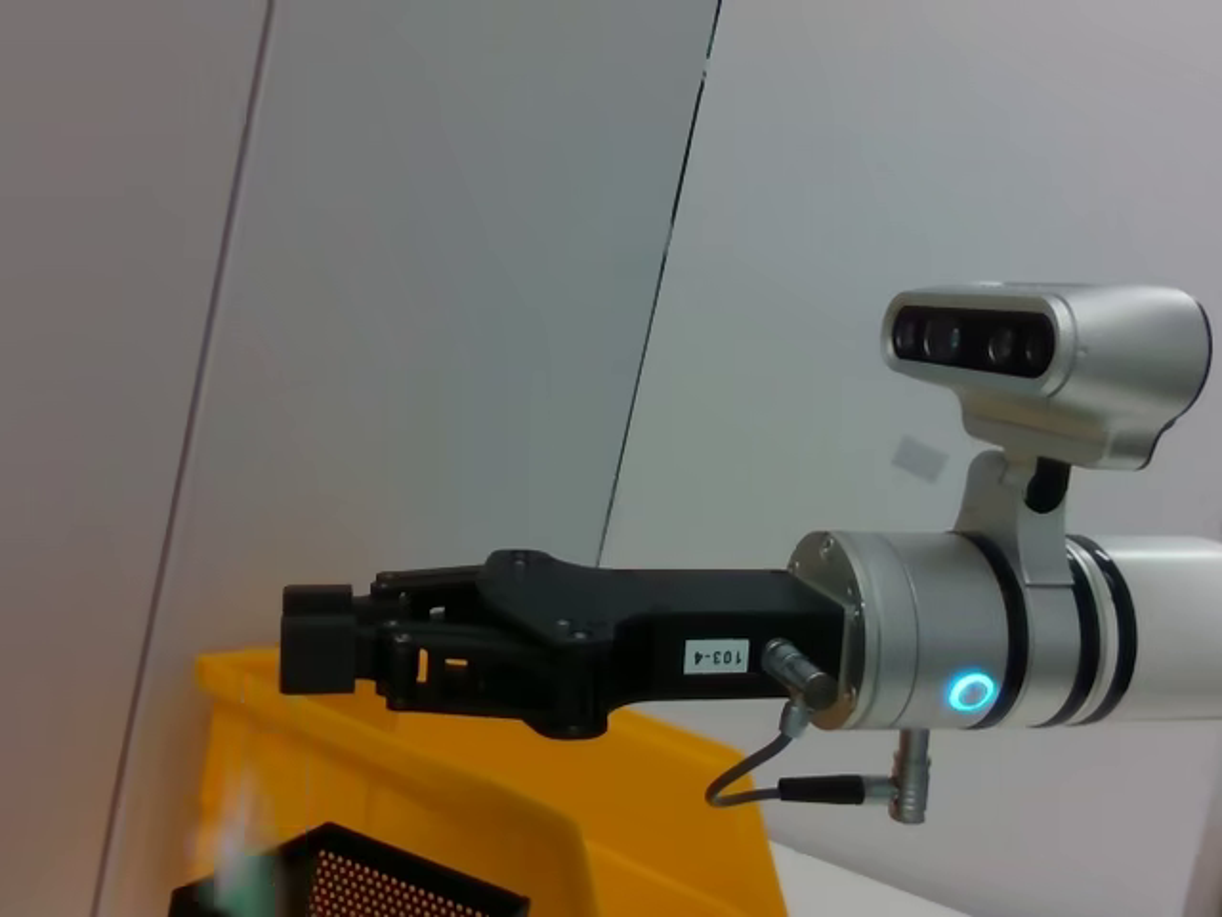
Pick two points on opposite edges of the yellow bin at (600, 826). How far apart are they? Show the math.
Physical size ≈ 22.8 cm
Edge pixels: (206, 758), (763, 828)
Apparent size = √((763 - 206)² + (828 - 758)²) = 561 px
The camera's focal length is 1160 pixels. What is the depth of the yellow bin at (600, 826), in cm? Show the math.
Distance = focal length × physical size / apparent size = 1160 × 22.8 / 561 = 47.1 cm
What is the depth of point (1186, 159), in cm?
68.7
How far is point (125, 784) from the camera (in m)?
0.459
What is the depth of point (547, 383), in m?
0.696
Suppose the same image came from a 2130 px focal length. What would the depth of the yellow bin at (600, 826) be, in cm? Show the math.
Distance = focal length × physical size / apparent size = 2130 × 22.8 / 561 = 86.6 cm
